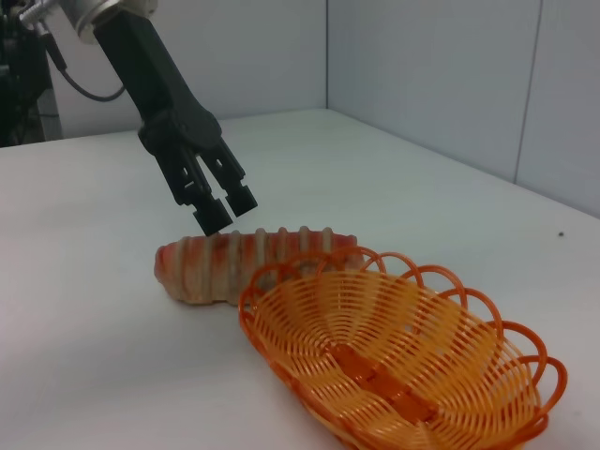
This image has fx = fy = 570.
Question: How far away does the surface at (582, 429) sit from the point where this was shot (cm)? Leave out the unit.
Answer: 28.4

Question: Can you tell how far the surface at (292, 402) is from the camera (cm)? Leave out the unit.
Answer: 30.6

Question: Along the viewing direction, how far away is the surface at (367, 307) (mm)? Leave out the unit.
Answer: 353

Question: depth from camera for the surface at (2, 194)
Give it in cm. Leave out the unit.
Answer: 60.2

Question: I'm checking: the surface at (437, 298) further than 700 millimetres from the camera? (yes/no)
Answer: No.

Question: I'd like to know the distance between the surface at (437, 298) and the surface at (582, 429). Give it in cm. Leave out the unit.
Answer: 9.7

